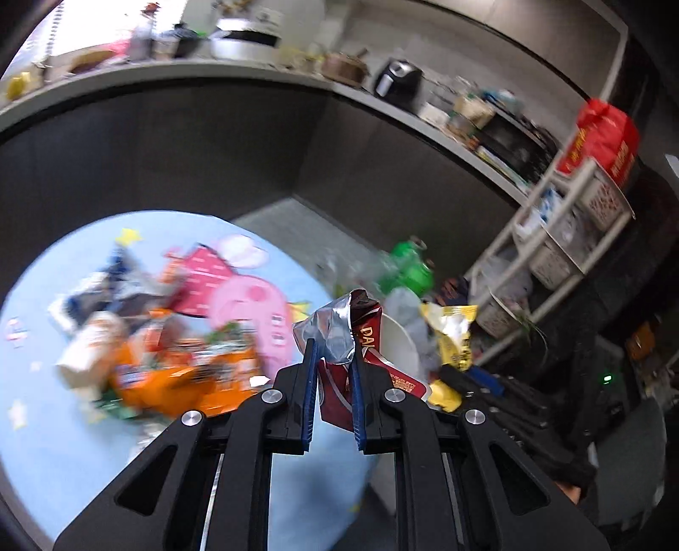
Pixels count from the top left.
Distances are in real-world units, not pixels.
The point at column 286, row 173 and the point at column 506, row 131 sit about 130.1 centimetres from each other.
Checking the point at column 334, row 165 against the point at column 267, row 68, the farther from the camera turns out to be the point at column 334, row 165.
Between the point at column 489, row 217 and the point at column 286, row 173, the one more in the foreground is the point at column 489, row 217.
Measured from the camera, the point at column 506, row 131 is 101.0 centimetres away.
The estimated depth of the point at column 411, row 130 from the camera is 105.7 centimetres.
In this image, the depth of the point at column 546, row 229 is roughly 55.9 centimetres.
